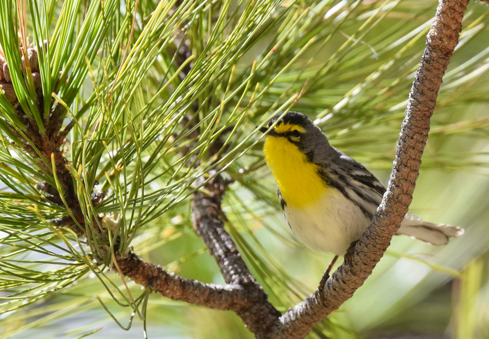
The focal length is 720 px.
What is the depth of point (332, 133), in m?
0.361
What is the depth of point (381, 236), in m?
0.273
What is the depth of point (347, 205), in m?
0.347
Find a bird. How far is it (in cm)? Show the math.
Position in the image: (329, 188)
Edge pixels: (255, 127), (442, 244)
Apparent size = √((442 − 255)² + (244 − 127)²) = 221 px
Physical size ≈ 10.8 cm
Depth = focal length × physical size ÷ apparent size = 720 × 10.8 ÷ 221 = 35.2 cm
